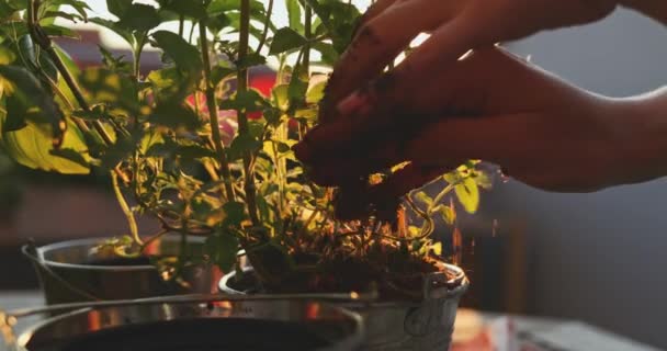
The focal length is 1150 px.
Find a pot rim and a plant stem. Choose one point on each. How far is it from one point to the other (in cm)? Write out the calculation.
Pot rim: pixel (449, 294), depth ≈ 54.0 cm
Plant stem: pixel (214, 114), depth ≈ 56.1 cm
Difference across the image ≈ 14.1 cm
Depth difference = 56.1 − 54.0 = 2.1 cm
Total distance = √(difference across the image² + depth difference²) = √(14.1² + 2.1²) = 14.3 cm
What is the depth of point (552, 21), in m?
0.48
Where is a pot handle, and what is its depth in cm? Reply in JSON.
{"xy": [47, 270], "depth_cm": 63.2}
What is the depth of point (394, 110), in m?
0.48
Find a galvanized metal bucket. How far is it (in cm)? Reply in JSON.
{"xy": [114, 273], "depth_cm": 64.0}
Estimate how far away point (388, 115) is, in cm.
47.9
